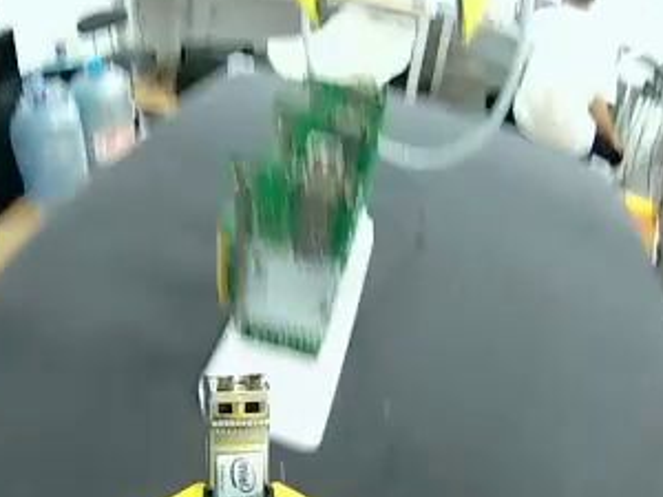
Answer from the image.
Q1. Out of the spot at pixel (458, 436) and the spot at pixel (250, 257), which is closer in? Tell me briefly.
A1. The spot at pixel (250, 257), it seems.

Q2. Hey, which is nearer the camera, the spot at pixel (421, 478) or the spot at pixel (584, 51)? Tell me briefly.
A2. The spot at pixel (421, 478), by the look of it.

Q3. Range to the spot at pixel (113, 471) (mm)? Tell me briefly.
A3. About 222 mm from the camera.

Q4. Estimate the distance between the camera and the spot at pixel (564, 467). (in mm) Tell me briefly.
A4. About 278 mm from the camera.

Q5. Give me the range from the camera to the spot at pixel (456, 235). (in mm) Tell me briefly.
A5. 467 mm.

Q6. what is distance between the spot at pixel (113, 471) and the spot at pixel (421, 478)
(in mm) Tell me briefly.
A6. Around 186 mm.

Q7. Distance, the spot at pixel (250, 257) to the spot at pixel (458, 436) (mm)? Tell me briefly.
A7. Somewhere around 183 mm.

